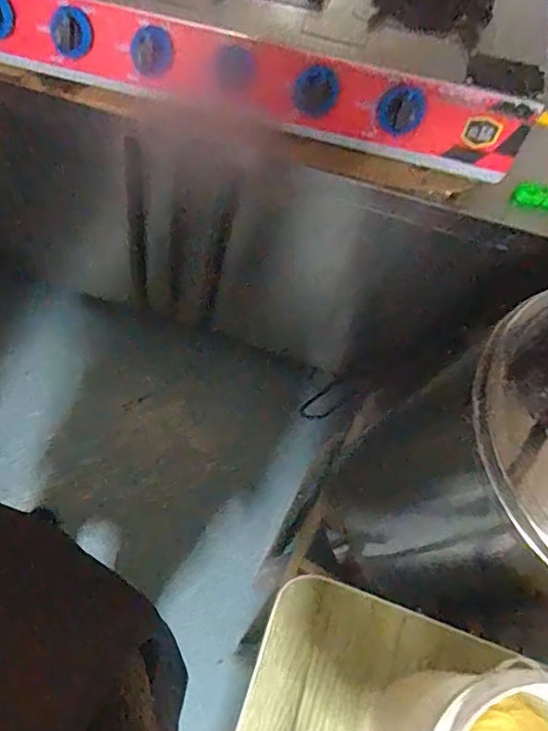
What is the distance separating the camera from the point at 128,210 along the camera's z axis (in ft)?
3.642

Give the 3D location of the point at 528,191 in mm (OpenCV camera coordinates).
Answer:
(355, -247, 884)

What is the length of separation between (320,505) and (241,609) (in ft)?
1.164

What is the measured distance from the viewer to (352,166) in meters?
0.860

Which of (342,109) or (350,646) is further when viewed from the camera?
(342,109)

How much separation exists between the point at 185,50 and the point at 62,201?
0.458m

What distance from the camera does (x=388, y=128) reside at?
0.776m

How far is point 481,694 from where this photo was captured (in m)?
0.480

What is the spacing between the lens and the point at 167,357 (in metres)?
1.377

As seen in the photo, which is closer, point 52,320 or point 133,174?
point 133,174

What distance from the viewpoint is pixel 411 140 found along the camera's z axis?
783mm

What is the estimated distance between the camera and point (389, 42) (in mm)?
763

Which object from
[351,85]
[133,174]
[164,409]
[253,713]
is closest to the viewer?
[253,713]

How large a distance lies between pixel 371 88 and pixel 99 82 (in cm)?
39.4

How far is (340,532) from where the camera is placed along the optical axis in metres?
1.158

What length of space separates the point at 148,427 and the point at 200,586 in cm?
44.7

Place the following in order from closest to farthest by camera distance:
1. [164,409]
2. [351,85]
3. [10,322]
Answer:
[351,85], [10,322], [164,409]

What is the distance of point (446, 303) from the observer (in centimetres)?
107.0

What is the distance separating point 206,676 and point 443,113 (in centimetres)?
125.0

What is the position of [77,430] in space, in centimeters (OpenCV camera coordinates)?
(-56.0, 18.6, 137.4)

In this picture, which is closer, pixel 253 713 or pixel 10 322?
pixel 253 713

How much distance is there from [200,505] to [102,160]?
34.46 inches

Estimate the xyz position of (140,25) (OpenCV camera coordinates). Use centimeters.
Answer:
(-18.8, -44.5, 71.3)
